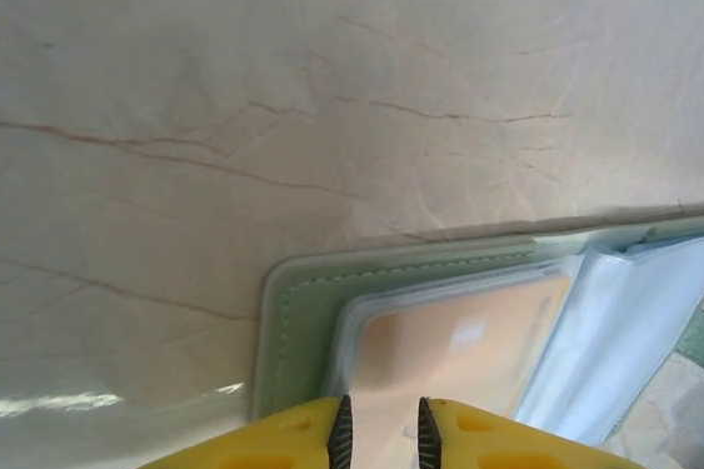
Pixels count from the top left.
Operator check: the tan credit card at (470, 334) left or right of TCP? right
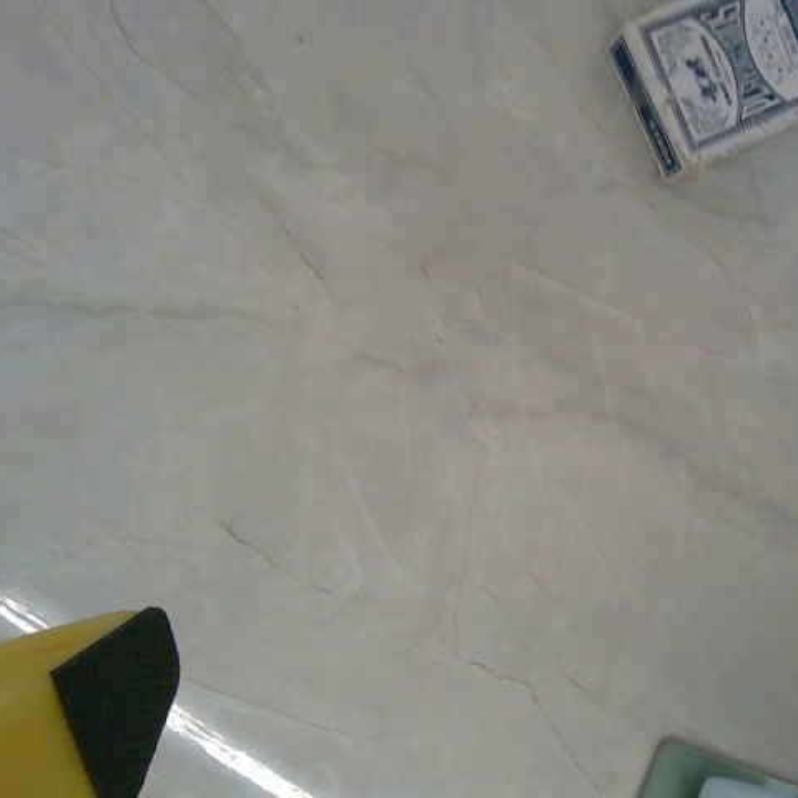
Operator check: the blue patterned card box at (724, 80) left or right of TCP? right
